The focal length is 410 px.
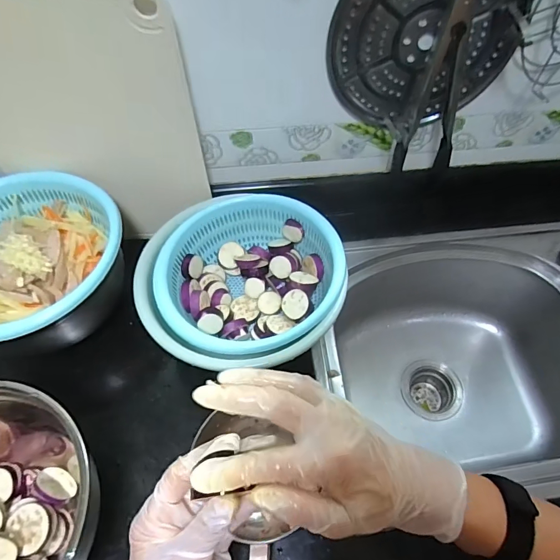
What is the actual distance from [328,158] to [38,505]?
1.775 feet

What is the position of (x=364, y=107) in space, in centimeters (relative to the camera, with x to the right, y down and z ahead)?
(11.4, -22.6, 53.8)

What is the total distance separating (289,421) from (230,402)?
3.6 centimetres

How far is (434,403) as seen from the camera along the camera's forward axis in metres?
0.757

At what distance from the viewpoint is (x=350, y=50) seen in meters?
0.471

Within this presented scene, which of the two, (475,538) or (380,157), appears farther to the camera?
(380,157)

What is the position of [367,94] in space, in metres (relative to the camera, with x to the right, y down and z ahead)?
(0.114, -0.237, 0.524)

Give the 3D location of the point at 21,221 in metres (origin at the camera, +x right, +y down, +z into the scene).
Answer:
(-0.334, -0.075, 0.571)

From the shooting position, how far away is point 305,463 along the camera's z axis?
0.231m

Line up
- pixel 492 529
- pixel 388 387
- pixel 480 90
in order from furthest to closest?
pixel 388 387, pixel 480 90, pixel 492 529

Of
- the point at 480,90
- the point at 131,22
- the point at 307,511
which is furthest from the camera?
the point at 480,90

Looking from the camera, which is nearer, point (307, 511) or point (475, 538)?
point (307, 511)

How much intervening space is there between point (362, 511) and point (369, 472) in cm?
2.2

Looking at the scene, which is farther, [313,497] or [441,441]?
[441,441]

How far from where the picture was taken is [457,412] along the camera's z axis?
0.675 meters

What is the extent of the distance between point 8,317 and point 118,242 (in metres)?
0.143

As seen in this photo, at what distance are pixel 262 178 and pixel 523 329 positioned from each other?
1.704ft

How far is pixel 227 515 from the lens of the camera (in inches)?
9.29

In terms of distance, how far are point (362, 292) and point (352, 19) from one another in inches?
17.24

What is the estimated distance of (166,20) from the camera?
0.421 meters

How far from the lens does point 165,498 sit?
10.17 inches

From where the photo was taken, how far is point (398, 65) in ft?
1.615

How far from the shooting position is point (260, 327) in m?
0.534
